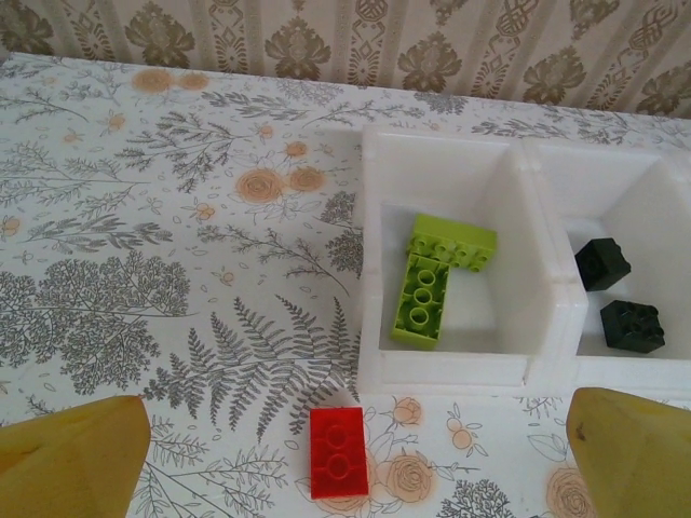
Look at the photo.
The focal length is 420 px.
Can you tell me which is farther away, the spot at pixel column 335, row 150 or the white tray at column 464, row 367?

The spot at pixel column 335, row 150 is farther.

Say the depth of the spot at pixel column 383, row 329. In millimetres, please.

That's 305 mm.

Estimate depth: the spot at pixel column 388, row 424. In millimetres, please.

It's about 274 mm away.

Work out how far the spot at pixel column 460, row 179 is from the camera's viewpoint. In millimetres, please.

Looks like 339 mm.

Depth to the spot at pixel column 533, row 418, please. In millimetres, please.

I'd estimate 285 mm.

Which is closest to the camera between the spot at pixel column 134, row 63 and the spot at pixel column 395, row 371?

The spot at pixel column 395, row 371 is in front.

